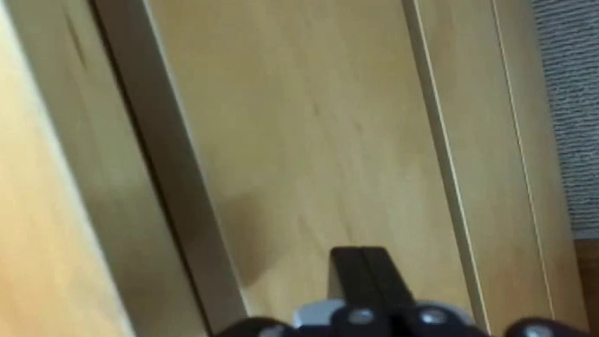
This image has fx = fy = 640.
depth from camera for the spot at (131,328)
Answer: Roughly 0.138 metres.
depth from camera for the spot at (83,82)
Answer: Roughly 0.135 metres.
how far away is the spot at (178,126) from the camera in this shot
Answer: Roughly 0.166 metres.
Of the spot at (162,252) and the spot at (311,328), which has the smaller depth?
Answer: The spot at (311,328).
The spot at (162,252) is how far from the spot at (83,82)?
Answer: Roughly 0.044 metres.
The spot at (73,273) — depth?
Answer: Roughly 0.139 metres.
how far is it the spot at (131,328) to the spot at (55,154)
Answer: Roughly 0.042 metres.
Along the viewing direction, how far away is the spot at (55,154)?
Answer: Roughly 0.128 metres.
